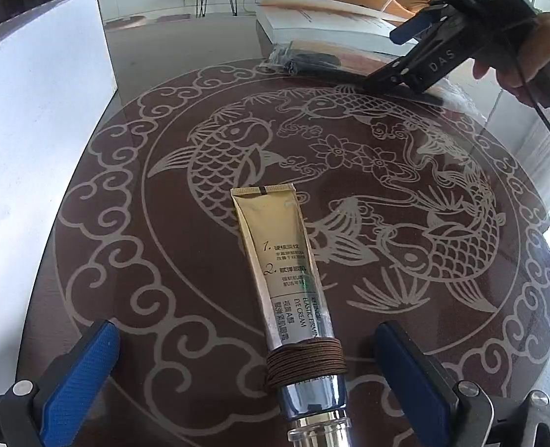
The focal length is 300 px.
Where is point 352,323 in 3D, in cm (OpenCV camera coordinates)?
(3.6, 4.5, 13.0)

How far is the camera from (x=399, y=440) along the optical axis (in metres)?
0.097

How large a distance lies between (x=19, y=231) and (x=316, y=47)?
0.325 metres

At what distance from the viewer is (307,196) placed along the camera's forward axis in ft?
0.571

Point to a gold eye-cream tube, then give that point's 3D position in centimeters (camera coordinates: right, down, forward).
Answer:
[289,285], at (0.6, 2.5, 12.1)

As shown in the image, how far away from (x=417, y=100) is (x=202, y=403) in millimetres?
306

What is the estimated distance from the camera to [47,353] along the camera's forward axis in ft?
0.339

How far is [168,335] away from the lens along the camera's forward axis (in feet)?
0.390

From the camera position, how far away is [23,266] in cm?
11.4

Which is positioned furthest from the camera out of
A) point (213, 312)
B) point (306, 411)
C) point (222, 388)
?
point (213, 312)

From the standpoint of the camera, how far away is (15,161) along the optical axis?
0.108 metres

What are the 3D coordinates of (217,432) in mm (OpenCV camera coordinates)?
(-21, 81, 96)

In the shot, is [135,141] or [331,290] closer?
[331,290]

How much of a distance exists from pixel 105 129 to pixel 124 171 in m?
0.063

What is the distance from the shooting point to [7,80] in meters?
0.090

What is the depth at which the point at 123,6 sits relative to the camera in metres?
2.001

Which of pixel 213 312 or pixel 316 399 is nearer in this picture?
pixel 316 399

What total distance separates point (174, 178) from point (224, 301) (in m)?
0.085
